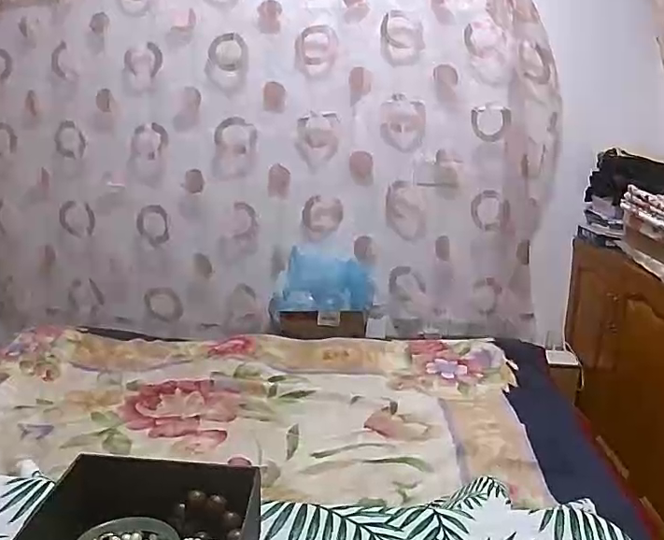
### Depth comparison between the surface at (x=650, y=476) and the surface at (x=338, y=291): which is farther?
The surface at (x=338, y=291) is further away.

### What's the extra depth of the surface at (x=169, y=295) beyond the surface at (x=447, y=346)? No need to be exact.
My estimate is 0.7 meters.

### Not the pixel distance, the real one: how far is the surface at (x=642, y=221) from the surface at (x=447, y=346)? No need to be exact.
That's roughly 0.8 meters.

### closest to cam between the surface at (x=642, y=221) and the surface at (x=231, y=318)?
Pretty sure it's the surface at (x=642, y=221).

